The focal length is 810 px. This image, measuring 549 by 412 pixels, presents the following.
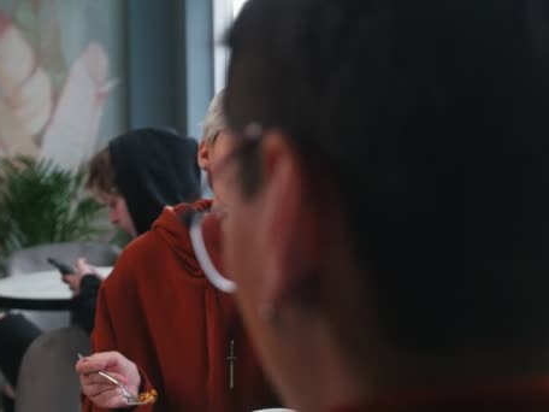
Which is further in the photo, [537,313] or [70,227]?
[70,227]

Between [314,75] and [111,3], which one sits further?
[111,3]

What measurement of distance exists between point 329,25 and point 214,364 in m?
1.16

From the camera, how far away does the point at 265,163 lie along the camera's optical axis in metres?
0.44

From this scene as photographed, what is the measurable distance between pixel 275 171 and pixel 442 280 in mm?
104

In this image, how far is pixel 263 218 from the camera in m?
0.44

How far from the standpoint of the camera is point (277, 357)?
18.8 inches

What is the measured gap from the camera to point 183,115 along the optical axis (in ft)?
15.4

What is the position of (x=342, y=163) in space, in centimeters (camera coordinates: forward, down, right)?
(41, -2, 3)

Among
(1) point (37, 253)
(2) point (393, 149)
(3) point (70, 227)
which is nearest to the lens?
(2) point (393, 149)

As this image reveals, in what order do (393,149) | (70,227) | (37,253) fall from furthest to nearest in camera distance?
(70,227) → (37,253) → (393,149)

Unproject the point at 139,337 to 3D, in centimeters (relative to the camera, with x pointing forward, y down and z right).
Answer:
(156, 25, -26)

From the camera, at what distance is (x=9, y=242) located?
15.3 ft

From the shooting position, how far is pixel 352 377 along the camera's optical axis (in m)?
0.44

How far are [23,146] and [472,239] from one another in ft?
15.3

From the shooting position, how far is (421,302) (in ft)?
1.36

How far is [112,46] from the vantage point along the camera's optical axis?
4.87 meters

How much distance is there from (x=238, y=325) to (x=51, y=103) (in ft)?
11.8

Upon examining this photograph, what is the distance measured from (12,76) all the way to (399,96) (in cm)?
467

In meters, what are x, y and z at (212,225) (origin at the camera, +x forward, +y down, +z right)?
(1.08, 0.03, -0.08)

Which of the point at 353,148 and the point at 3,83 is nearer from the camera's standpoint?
the point at 353,148

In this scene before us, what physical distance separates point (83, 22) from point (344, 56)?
469 centimetres

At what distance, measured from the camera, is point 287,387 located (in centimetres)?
48
